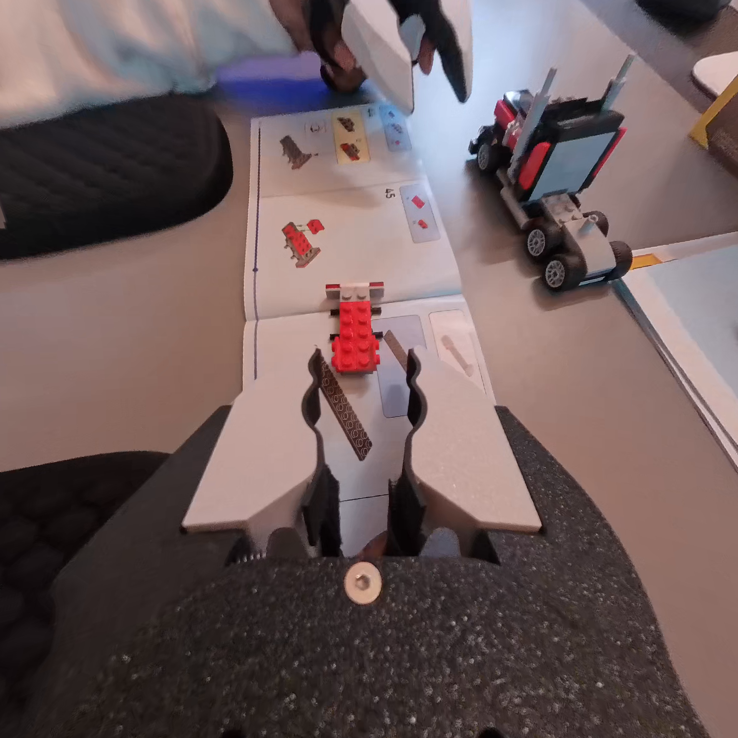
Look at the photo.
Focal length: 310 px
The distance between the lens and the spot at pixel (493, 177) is 22.0 centimeters.
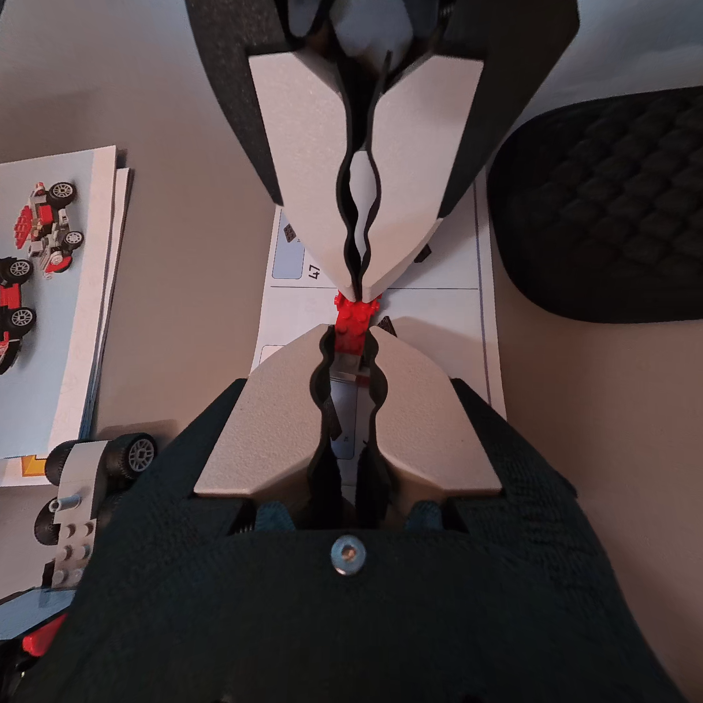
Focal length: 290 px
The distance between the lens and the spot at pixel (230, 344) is 16.2 centimeters.
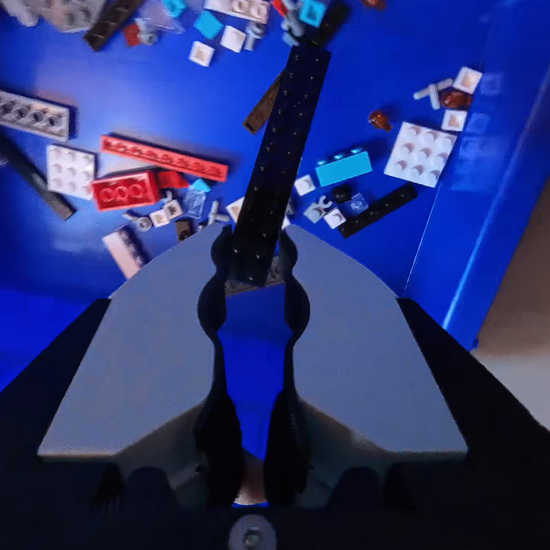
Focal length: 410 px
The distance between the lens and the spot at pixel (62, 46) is 18.2 centimeters.
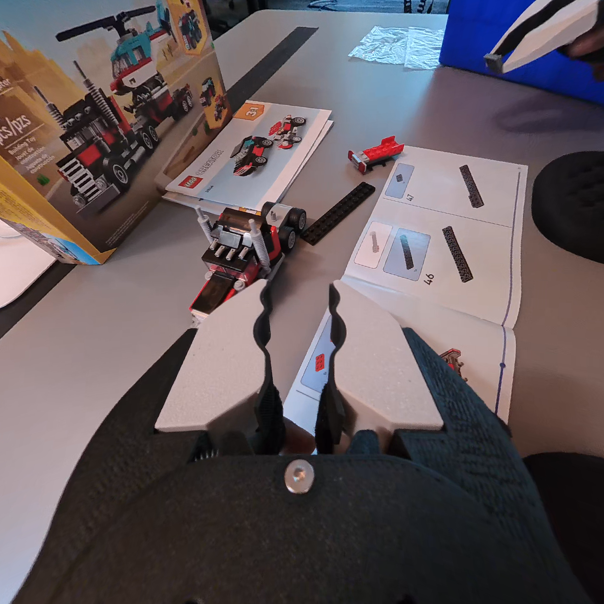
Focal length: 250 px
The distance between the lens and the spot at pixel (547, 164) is 25.8 centimeters.
